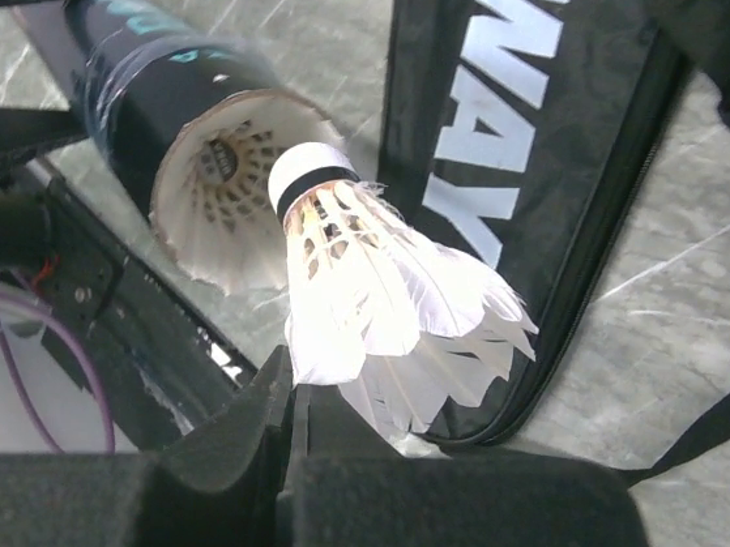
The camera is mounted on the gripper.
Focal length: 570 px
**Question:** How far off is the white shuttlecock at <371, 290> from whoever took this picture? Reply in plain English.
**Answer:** From the viewpoint of this photo, the white shuttlecock at <371, 290> is 5.0 in away.

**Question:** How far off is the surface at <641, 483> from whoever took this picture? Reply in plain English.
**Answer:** From the viewpoint of this photo, the surface at <641, 483> is 11.1 in away.

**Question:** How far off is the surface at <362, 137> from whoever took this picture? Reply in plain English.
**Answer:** From the viewpoint of this photo, the surface at <362, 137> is 13.5 in away.

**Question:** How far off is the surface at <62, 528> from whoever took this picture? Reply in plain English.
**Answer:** From the viewpoint of this photo, the surface at <62, 528> is 1.1 in away.

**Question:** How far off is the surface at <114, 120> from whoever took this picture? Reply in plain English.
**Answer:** From the viewpoint of this photo, the surface at <114, 120> is 6.9 in away.

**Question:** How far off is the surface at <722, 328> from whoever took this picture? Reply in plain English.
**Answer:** From the viewpoint of this photo, the surface at <722, 328> is 10.5 in away.

